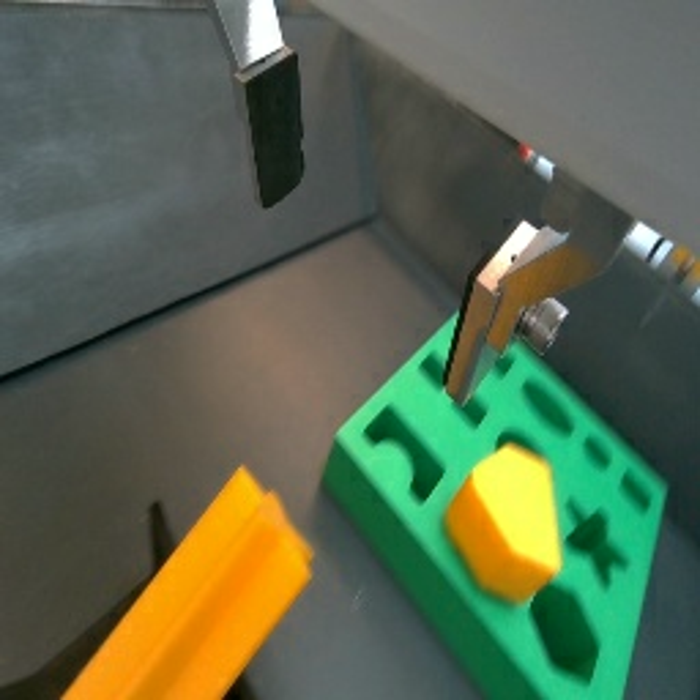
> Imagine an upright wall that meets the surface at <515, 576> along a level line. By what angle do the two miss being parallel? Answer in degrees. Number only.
0
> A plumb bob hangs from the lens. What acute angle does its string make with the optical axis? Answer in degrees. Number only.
47
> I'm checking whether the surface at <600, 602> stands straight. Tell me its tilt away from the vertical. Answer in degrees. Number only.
89
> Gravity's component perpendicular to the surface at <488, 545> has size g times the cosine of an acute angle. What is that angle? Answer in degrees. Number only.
90
